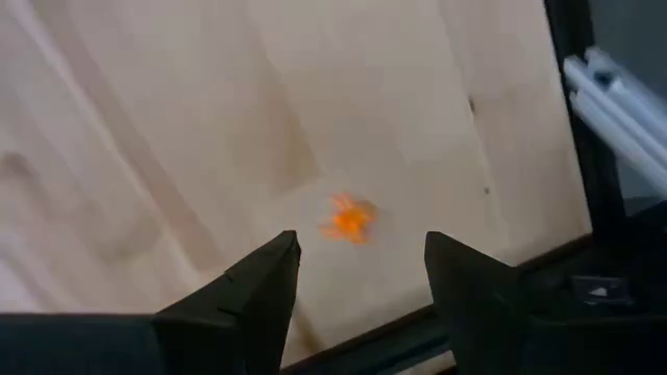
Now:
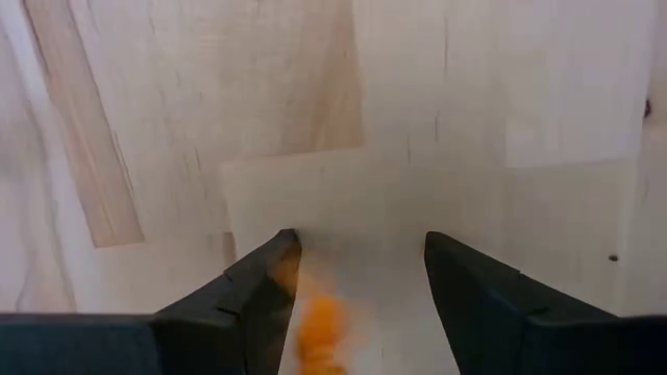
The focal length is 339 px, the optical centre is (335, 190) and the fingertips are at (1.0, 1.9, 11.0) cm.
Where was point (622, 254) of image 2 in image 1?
[491, 188]
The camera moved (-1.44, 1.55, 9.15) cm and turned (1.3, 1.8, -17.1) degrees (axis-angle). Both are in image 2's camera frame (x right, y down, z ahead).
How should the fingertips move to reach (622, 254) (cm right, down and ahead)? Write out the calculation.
Match in image 1: (491, 188)
Lens distortion: small
With the camera's turn undone = (491, 188) rotated by (-1.3, -1.8, 17.1) degrees = (471, 239)
Disparity in x = 471 - 622 = -151 px
Pixels from centre = 471 - 335 = 136 px
Depth = (focal length * move right - pixels from centre * move ahead) / disparity = (339 * (-1.44) - 136 * 9.15) / (-151) = (-488.16 - 1244.4) / (-151) = -1732.56 / (-151) = 11.5 cm
Right of the camera: about 9.9 cm
Down from the camera: about 2.2 cm
From the fingertips = (right, down, depth) - fingertips = (9.9, 2.2, 11.5) - (1.0, 1.9, 11.0) = (8.9, 0.3, 0.5) cm
If I closed now, would that point be between the fingertips? no
